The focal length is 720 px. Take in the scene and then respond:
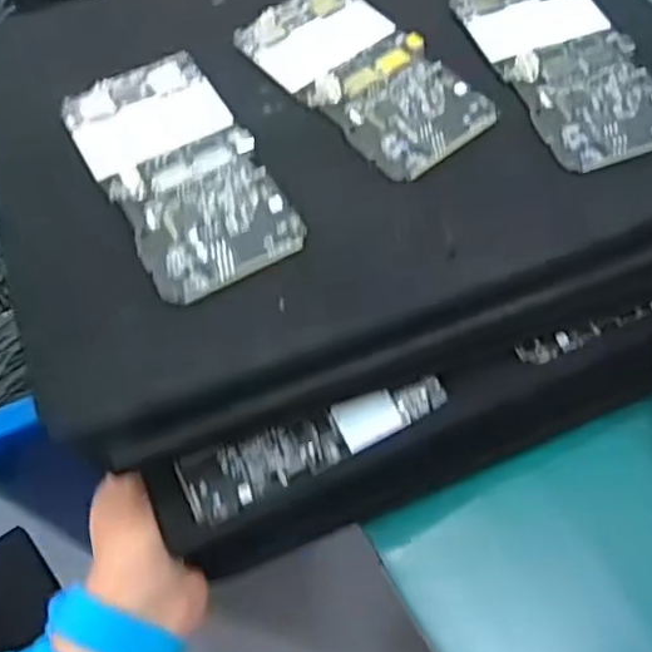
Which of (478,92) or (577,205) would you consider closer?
(577,205)

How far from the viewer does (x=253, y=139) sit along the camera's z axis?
0.33 meters

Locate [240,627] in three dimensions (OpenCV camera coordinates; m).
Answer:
(-0.124, 0.437, 1.046)

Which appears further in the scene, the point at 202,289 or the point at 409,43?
the point at 409,43

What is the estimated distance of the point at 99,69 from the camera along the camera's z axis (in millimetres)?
360

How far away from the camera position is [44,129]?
0.34 m

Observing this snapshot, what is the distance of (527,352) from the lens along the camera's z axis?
0.36 m

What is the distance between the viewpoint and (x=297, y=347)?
0.954 feet

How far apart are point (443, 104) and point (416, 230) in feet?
0.24

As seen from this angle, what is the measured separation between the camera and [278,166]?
326 mm

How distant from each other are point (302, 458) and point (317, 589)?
0.75m

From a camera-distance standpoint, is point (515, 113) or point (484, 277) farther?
point (515, 113)

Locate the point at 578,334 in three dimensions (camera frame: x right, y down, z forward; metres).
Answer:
(0.130, 0.004, 0.365)

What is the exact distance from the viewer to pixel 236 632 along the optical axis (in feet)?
3.43

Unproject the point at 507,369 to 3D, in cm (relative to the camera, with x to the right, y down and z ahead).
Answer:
(9.2, 2.2, 36.0)

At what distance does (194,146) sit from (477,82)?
0.14 m

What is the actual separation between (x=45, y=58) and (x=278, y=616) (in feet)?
2.86

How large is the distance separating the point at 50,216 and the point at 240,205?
0.08m

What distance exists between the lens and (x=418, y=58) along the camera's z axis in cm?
35.5

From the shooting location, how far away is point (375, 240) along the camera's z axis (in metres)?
0.31

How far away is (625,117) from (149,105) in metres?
0.22
